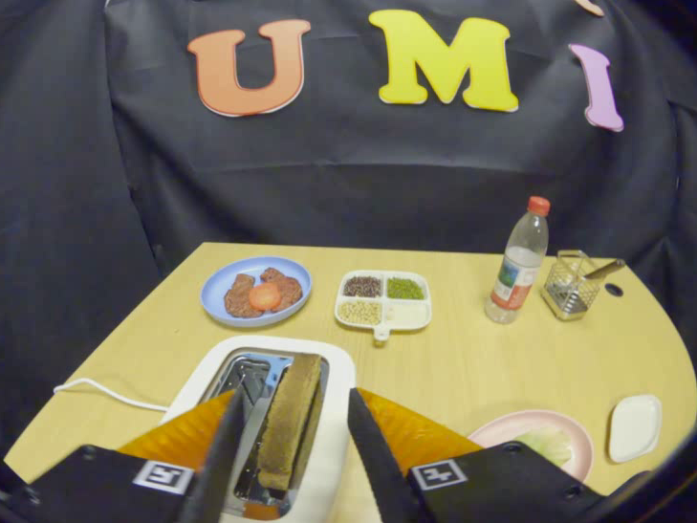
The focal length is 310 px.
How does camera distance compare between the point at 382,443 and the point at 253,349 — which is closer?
the point at 382,443

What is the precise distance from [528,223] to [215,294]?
0.547 metres

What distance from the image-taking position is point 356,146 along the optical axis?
0.693 meters

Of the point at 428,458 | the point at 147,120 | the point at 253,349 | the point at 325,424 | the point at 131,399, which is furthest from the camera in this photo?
the point at 147,120

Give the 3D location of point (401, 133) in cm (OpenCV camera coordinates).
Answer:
(13.6, -34.8, 67.3)

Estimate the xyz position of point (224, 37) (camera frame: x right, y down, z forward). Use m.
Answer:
(-0.287, -0.664, 0.530)

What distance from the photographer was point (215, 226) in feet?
2.656

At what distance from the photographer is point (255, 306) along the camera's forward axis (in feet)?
1.638

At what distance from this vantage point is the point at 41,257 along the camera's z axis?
0.438 m

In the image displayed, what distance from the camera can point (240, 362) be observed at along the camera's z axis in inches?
8.71

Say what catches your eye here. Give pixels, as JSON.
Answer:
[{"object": "toaster", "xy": [310, 519]}, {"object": "bread slice", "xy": [291, 424]}]

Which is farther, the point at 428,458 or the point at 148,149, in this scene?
the point at 148,149

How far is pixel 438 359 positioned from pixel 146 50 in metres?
1.063

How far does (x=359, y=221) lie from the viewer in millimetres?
787

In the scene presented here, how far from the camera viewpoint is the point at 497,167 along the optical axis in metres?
0.694

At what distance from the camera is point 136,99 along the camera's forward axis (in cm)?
56.2

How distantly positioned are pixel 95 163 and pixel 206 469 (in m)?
0.867

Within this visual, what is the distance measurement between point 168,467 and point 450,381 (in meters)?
0.389
